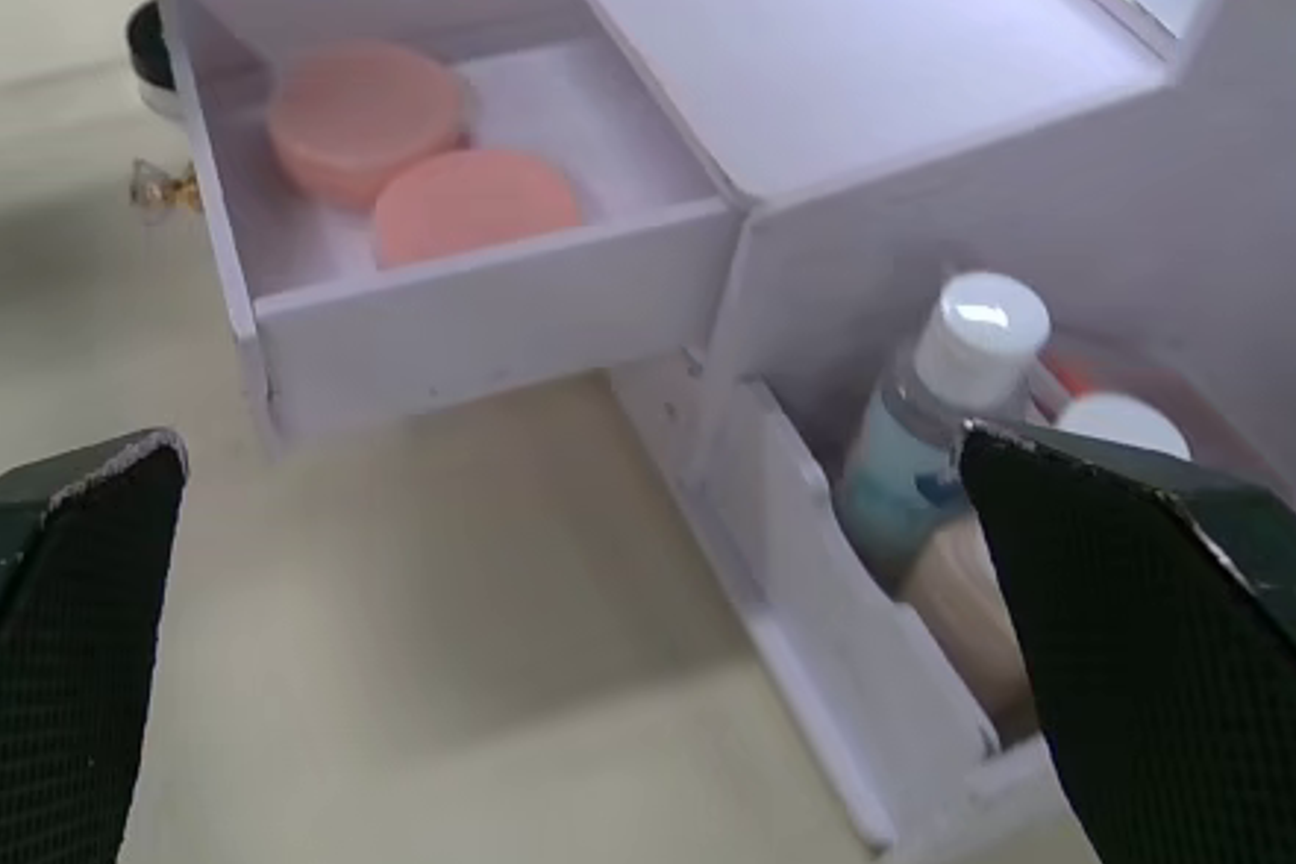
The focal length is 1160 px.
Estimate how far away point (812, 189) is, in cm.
25.3
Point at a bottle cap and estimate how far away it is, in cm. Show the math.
Location: (988, 324)
Endpoints: (950, 404), (1012, 280)
Apparent span = √((1012 − 950)² + (404 − 280)²) = 139 px
Real span ≈ 2.9 cm
Distance from the camera = focal length × real span / apparent span = 1160 × 2.9 / 139 = 24.2 cm
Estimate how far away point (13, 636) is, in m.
0.066
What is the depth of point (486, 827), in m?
0.287
